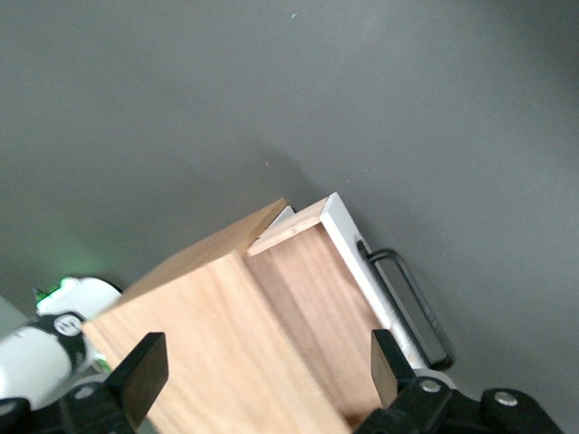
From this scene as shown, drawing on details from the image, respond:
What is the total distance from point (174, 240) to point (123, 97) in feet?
0.819

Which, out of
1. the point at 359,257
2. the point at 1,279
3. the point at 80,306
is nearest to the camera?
the point at 359,257

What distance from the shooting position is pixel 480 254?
1.655ft

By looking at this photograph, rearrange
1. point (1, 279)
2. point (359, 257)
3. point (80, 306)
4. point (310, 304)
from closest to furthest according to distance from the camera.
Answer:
point (359, 257) < point (310, 304) < point (80, 306) < point (1, 279)

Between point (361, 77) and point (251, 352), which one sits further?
point (361, 77)

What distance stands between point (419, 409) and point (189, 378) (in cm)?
40.4

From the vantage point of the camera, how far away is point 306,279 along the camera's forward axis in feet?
1.450

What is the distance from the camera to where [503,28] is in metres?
0.409

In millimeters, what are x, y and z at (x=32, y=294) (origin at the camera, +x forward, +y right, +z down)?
(771, -578, 163)

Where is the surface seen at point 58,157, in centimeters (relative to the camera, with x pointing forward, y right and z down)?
(62.8, -42.3, -11.4)

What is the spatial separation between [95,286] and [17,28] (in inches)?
18.11

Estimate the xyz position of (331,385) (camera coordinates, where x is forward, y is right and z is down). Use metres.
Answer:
(0.481, 0.054, 0.227)

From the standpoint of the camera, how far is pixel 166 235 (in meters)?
0.628

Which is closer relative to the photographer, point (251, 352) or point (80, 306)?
point (251, 352)

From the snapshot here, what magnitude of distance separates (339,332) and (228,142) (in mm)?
322

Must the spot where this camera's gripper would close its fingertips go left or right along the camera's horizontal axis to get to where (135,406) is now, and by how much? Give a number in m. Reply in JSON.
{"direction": "left", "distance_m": 0.044}

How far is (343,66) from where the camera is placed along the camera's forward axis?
1.526 feet

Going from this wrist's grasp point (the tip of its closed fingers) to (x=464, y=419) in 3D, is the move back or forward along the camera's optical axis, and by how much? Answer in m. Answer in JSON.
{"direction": "back", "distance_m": 0.066}

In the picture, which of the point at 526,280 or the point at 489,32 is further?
the point at 526,280

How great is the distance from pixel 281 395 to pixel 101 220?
471 millimetres

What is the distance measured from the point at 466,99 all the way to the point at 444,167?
0.089m

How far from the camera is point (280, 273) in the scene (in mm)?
446

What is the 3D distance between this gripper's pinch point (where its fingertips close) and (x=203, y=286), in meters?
0.233

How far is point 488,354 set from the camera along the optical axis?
0.552 metres

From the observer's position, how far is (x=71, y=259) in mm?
706

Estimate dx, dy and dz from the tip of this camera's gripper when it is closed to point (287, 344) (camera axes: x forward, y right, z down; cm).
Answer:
(21.4, 0.5, 7.1)

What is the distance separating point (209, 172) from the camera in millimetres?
565
